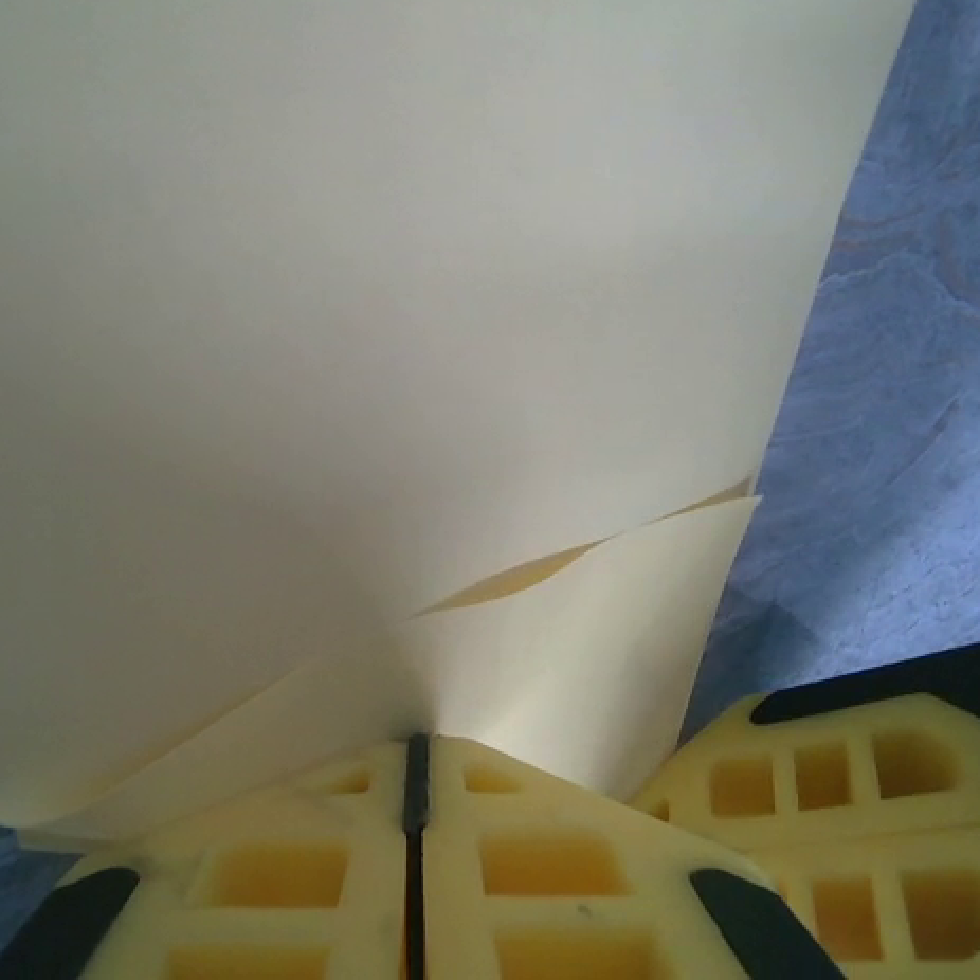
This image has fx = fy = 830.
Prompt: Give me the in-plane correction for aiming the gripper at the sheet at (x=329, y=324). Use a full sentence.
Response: To aim the arm at the sheet at (x=329, y=324), jog it 0.7 cm left and 5.4 cm up.

